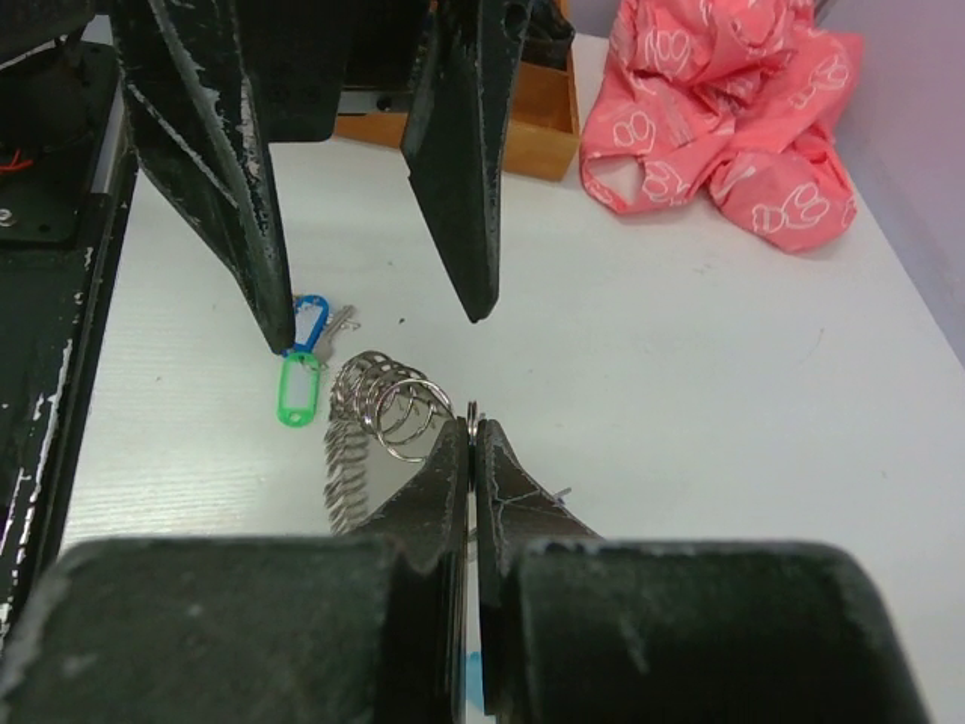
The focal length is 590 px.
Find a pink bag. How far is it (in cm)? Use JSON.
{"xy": [726, 94], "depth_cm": 59.4}
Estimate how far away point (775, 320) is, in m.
0.50
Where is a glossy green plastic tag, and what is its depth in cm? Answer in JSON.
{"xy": [299, 383], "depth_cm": 35.9}
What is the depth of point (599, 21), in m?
0.69
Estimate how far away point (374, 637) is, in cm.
3.4
